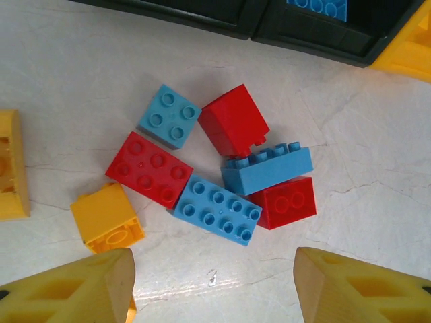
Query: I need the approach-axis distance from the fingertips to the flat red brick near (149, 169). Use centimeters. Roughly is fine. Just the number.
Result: 8
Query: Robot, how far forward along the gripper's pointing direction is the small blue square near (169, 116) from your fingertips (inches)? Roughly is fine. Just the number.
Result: 4
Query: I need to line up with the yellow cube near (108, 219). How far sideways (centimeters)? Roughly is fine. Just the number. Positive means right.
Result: -6
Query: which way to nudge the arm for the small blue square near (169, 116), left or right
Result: left
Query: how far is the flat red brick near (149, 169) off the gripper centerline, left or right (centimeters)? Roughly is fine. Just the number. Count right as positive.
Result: -4
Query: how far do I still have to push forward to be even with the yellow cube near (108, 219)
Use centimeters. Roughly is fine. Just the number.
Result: 5
